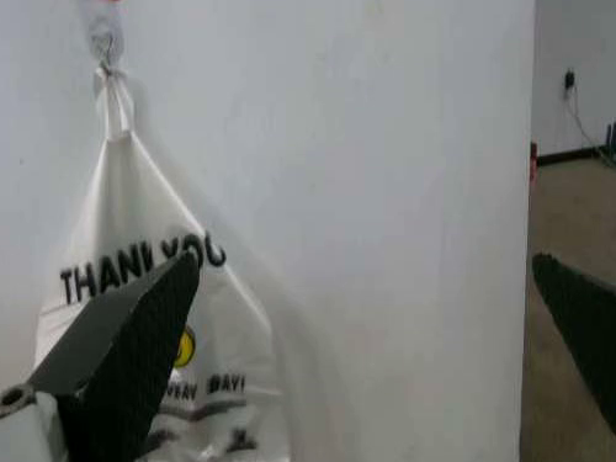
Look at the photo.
<question>Let me know whether the spot at [360, 106] is farther from the camera than 25 centimeters.</question>
<answer>Yes</answer>
<question>Let me know whether the spot at [393, 41] is farther from the camera than 100 centimeters.</question>
<answer>No</answer>
<question>Let me know whether the spot at [169, 138] is farther from the camera than 30 centimeters.</question>
<answer>Yes</answer>
